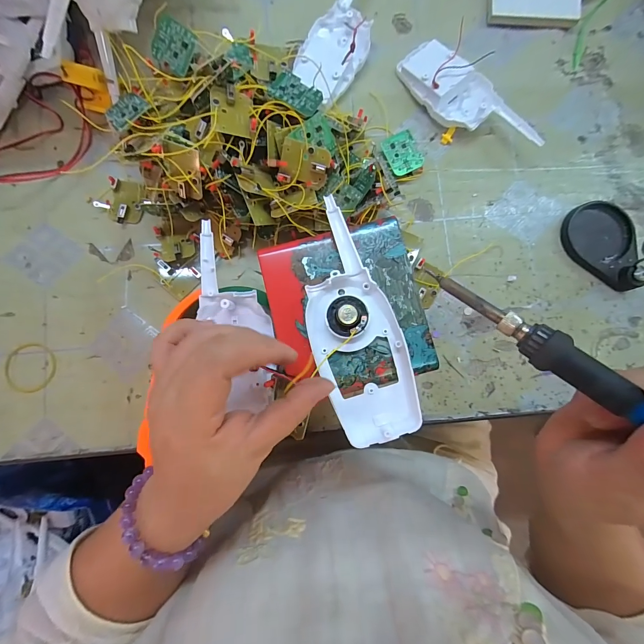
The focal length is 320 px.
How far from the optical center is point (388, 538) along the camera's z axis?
0.216 metres

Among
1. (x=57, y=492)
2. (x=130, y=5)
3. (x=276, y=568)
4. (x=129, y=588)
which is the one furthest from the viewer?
(x=57, y=492)

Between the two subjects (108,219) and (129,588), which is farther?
(108,219)

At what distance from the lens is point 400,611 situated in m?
0.176

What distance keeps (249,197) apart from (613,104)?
1.332 ft

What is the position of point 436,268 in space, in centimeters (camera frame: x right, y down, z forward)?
(11.6, -5.5, 32.6)

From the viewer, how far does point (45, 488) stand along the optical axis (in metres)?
0.405

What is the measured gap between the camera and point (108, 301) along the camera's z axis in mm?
322

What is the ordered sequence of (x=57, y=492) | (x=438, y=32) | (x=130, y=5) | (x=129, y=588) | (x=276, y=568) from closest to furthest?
(x=276, y=568) → (x=129, y=588) → (x=130, y=5) → (x=438, y=32) → (x=57, y=492)

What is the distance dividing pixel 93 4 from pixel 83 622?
468 mm

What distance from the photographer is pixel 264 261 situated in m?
0.236

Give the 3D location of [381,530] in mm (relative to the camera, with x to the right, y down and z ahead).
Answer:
(42, 147, 225)

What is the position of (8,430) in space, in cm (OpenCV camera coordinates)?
(-30.4, 10.5, 31.1)

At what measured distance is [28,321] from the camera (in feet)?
1.050

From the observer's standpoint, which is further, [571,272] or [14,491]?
[14,491]

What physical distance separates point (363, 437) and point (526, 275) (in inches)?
9.80

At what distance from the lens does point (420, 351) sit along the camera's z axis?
0.742 ft

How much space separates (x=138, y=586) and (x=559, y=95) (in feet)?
1.970

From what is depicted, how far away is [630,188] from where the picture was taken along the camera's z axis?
33.6cm

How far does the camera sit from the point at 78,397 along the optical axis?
1.025ft

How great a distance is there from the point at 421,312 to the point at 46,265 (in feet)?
1.205

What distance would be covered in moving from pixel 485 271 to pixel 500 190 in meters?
0.091

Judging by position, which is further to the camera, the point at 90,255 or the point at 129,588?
the point at 90,255
